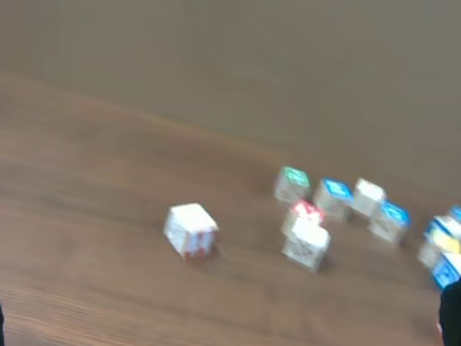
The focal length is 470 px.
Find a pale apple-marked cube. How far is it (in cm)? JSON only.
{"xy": [306, 248], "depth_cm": 42.7}
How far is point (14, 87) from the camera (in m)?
0.577
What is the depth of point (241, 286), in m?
0.385
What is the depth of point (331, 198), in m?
0.523
